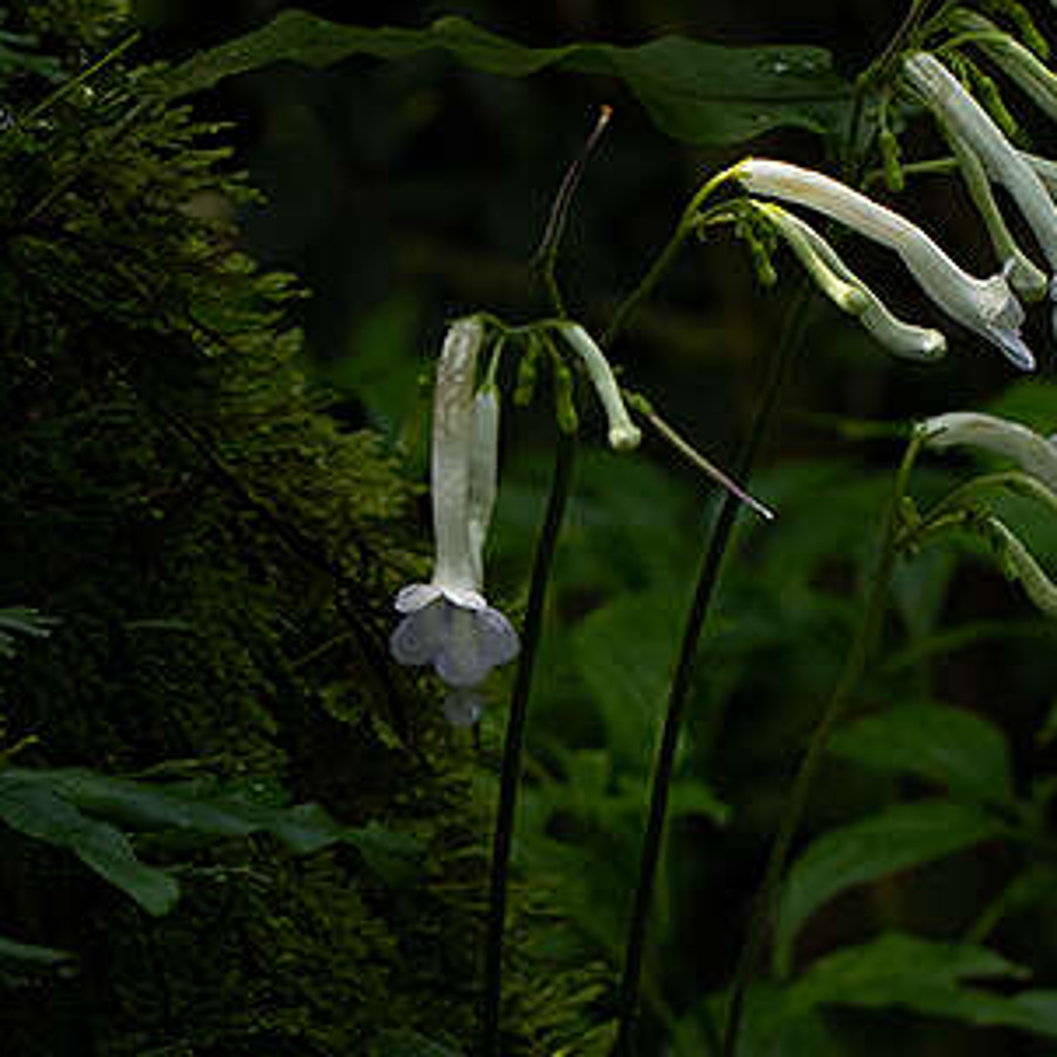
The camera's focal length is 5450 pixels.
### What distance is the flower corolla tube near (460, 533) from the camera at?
Roughly 57.7cm.

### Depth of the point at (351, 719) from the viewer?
That's 66.7cm.

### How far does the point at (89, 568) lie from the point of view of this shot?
Estimated at 63.6cm.

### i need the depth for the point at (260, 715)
Depth: 64.8cm.

